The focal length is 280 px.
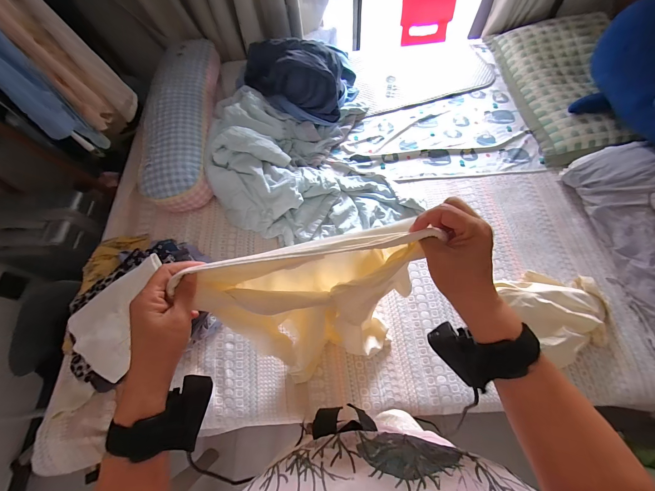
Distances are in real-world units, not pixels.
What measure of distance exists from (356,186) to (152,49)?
1190 mm

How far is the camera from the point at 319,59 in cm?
98.0

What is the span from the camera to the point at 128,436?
10.19 inches

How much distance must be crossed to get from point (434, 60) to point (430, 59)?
27 millimetres

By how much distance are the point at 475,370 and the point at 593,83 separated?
131.3 cm

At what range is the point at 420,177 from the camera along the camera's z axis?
1.015m

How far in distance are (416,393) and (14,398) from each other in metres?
1.477

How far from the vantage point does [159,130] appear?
98.1 centimetres

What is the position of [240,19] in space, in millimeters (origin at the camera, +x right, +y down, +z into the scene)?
(-373, -972, 1218)

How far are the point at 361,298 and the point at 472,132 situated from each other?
96.0cm

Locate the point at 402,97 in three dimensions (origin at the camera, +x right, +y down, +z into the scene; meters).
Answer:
(0.311, -0.613, 1.174)

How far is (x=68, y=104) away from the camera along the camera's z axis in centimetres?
86.5

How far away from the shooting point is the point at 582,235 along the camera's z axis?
868mm

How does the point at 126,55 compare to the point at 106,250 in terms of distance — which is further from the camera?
the point at 126,55

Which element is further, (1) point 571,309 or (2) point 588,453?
(1) point 571,309

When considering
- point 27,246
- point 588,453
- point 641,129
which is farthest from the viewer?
point 27,246

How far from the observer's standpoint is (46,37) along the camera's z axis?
812 mm

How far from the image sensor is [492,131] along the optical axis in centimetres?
106.9

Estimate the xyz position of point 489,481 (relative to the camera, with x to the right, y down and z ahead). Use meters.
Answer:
(0.131, 0.190, 0.228)

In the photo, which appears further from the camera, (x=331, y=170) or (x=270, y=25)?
(x=270, y=25)

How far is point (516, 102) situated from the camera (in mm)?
1121

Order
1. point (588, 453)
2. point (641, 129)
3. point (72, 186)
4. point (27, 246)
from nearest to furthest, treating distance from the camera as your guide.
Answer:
point (588, 453) < point (641, 129) < point (27, 246) < point (72, 186)

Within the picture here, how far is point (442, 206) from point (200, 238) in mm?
865
